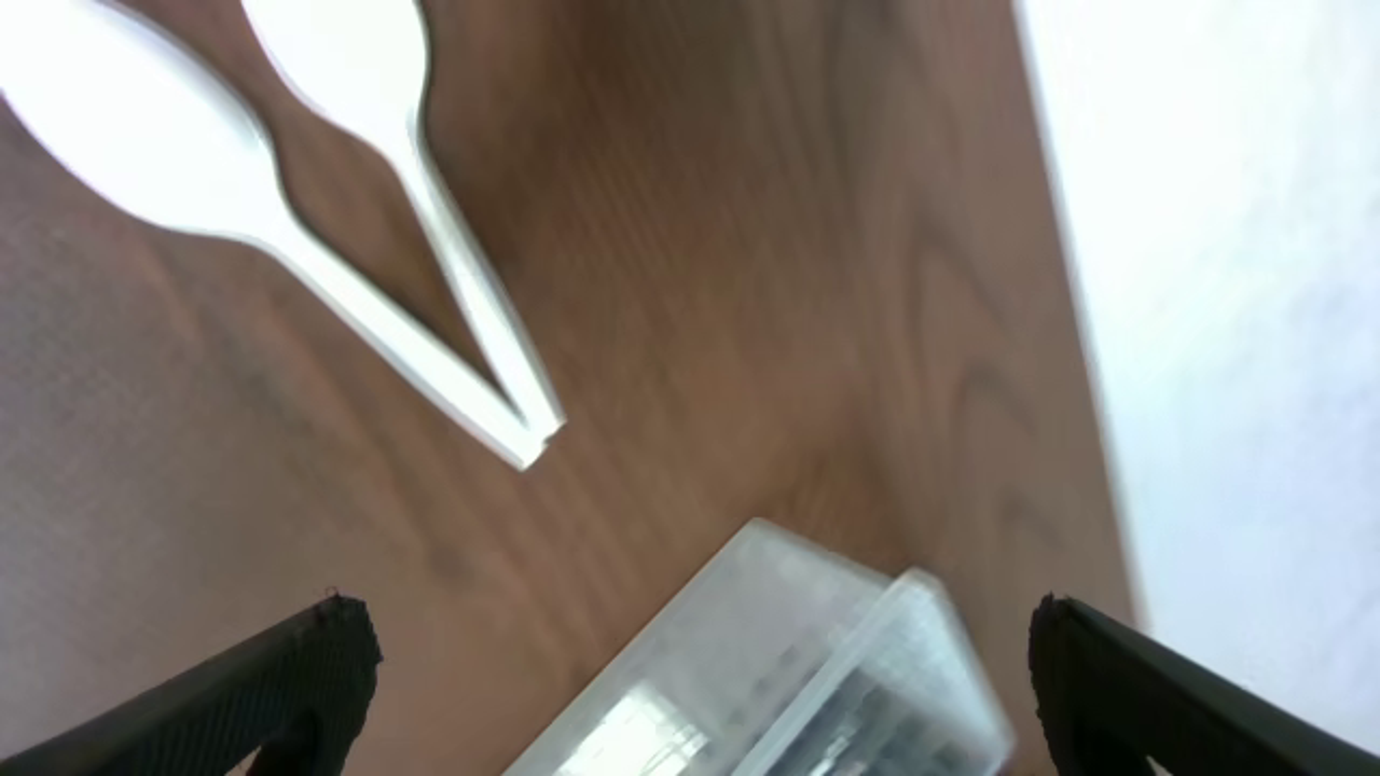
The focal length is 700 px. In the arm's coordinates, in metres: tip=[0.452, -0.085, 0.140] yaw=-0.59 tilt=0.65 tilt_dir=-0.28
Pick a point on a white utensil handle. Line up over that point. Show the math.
White utensil handle: pixel (391, 330)
Spot straight below the gripper: (399, 389)
Error right in the picture: about 0.000 m
Error up in the picture: about 0.018 m
Picture right, in the arm's axes = (cos(yaw), sin(yaw)) = (cos(-0.59), sin(-0.59)) = (0.831, -0.556)
Picture up, in the arm's axes = (-sin(yaw), cos(yaw)) = (0.556, 0.831)
Move = error right * picture right + error up * picture up = 0.000 * (0.831, -0.556) + 0.018 * (0.556, 0.831) = (0.010, 0.015) m
Target = tip + move = (0.452, -0.085) + (0.010, 0.015) = (0.462, -0.070) m
Distance to move = sqrt(0.010^2 + 0.015^2) = 0.018 m
Lined up before moving (within 0.02 m)? 0.018 < 0.02, so yes
